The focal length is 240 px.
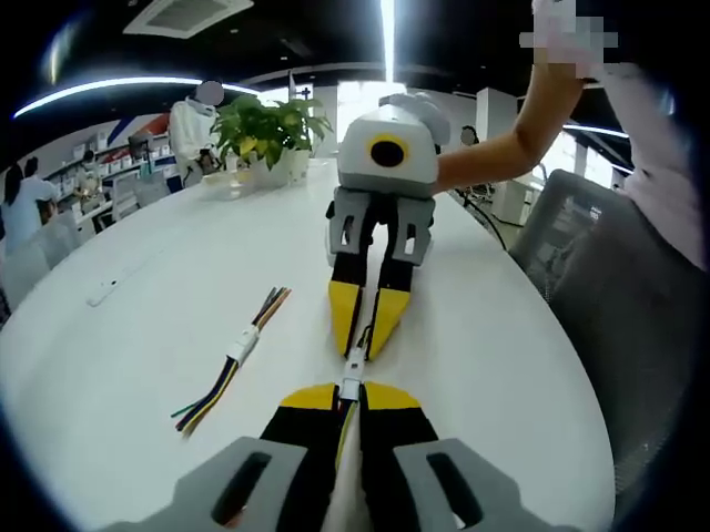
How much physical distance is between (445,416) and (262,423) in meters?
0.110

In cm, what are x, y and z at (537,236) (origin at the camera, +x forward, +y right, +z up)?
(26.6, 27.6, 5.8)

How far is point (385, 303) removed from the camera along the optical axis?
0.510 feet

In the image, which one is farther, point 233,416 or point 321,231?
point 321,231

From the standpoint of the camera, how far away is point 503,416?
10.8 cm

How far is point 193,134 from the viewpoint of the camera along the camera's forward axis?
39.37 inches

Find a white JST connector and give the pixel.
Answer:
(350, 386)

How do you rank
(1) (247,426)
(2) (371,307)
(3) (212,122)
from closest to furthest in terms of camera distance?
(1) (247,426) < (2) (371,307) < (3) (212,122)

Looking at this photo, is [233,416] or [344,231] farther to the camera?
[344,231]

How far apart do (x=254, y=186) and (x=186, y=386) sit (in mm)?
638

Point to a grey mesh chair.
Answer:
(599, 277)

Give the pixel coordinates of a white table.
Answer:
(133, 366)

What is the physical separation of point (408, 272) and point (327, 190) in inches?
20.64

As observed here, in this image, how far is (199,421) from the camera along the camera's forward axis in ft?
0.332

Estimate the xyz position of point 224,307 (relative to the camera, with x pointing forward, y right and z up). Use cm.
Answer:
(19.6, -12.1, -3.0)

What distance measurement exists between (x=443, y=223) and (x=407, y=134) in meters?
0.318

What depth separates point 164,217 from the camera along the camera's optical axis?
0.484m

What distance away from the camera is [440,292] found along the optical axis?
0.226 meters

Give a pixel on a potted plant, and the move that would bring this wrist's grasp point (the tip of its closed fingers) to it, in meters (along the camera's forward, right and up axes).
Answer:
(270, 133), offset (0.423, -0.233, 0.455)

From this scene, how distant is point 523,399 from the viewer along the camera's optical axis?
4.53 inches

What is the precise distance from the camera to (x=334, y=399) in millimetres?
90
